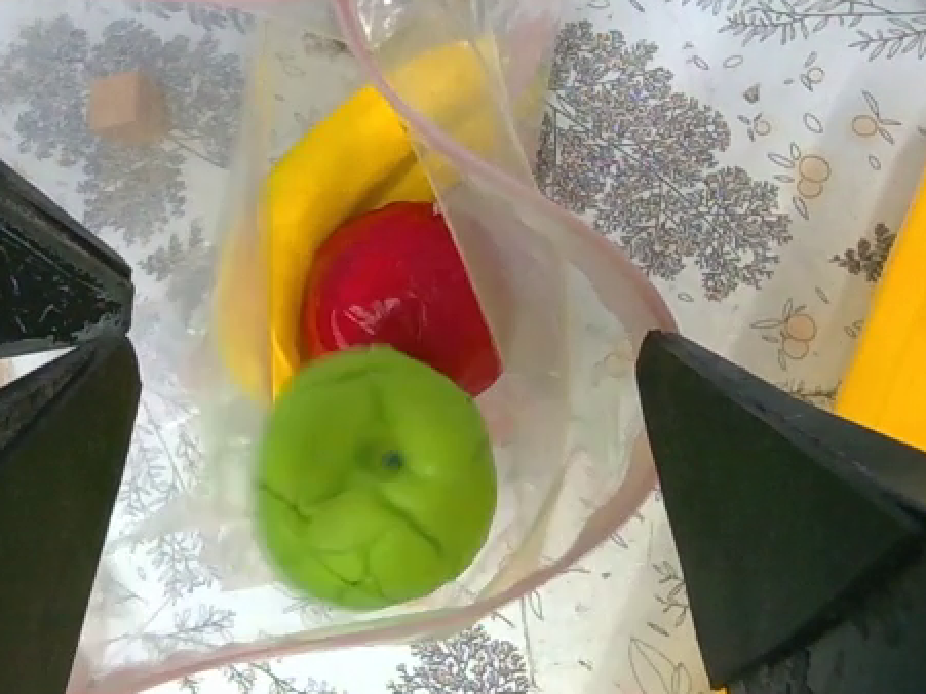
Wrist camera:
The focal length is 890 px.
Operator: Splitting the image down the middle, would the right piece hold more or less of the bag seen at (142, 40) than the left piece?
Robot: less
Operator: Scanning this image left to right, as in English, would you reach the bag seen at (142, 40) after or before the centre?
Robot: before
